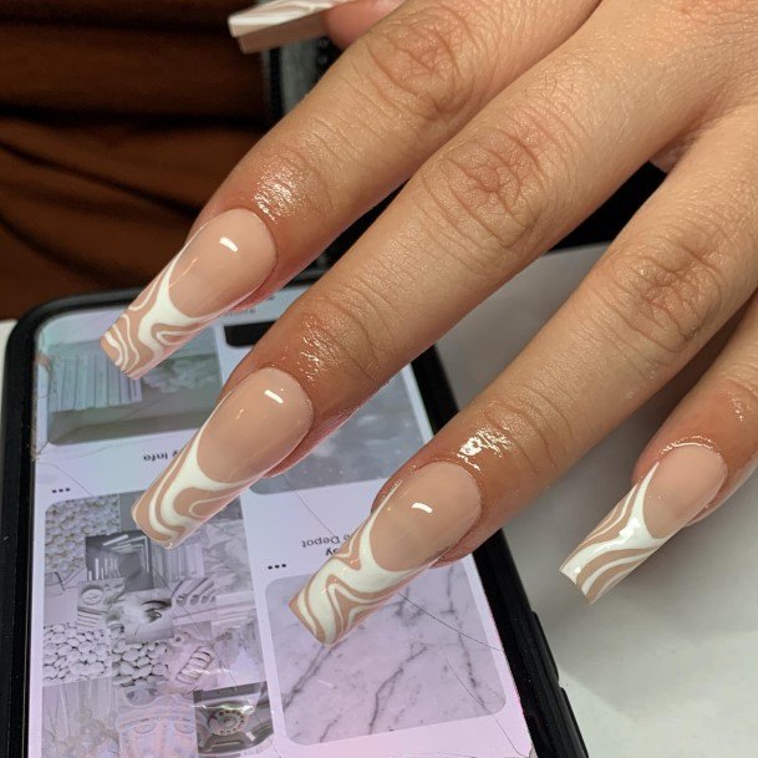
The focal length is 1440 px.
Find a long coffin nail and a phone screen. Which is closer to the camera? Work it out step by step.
Long coffin nail: pixel (390, 549), depth ≈ 16.4 cm
Phone screen: pixel (233, 583), depth ≈ 18.9 cm
Compare the depths: 16.4 < 18.9
Closer: long coffin nail
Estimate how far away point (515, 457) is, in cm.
17.0
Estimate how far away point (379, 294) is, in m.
0.17
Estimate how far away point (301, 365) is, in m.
0.17
